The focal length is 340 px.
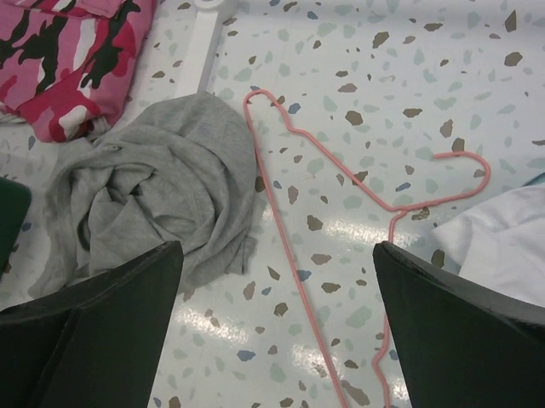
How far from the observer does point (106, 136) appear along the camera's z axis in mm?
435

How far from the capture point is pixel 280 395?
0.34m

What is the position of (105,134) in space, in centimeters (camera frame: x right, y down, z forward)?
(-23.4, -10.0, 44.6)

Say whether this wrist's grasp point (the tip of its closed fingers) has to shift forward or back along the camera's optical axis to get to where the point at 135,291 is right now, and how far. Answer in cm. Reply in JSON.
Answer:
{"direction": "back", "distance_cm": 4.6}

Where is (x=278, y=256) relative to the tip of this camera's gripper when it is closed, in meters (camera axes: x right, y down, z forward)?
(0.001, 0.033, 0.215)

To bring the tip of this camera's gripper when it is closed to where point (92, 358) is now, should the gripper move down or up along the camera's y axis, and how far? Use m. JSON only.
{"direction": "down", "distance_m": 0.018}

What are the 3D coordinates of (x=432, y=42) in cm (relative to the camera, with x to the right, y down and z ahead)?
(17.2, -18.9, 37.3)

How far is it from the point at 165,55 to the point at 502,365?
19.60 inches

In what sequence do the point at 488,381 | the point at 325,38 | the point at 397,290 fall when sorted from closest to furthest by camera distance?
the point at 488,381 → the point at 397,290 → the point at 325,38

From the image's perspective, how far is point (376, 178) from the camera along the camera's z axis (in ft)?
1.17

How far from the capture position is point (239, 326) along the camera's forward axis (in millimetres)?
358

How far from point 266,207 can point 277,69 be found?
17.4 cm

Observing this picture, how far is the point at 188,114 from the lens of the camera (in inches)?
14.83

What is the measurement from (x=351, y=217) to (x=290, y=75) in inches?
7.42

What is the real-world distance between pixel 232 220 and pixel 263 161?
8.5cm

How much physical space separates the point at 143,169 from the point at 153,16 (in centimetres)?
26.0

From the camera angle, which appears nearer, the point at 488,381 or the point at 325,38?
the point at 488,381

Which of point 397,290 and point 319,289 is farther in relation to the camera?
point 319,289

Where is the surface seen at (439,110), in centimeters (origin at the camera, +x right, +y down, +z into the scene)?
(17.2, -10.6, 35.6)

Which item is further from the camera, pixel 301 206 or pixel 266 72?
pixel 266 72

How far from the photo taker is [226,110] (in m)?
0.37

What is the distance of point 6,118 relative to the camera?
470 mm

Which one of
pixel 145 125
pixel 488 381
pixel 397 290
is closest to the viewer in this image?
pixel 488 381

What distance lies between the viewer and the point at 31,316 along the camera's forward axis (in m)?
0.07

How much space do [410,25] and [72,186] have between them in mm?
423

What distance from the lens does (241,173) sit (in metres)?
0.35

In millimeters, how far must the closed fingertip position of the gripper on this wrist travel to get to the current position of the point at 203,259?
208
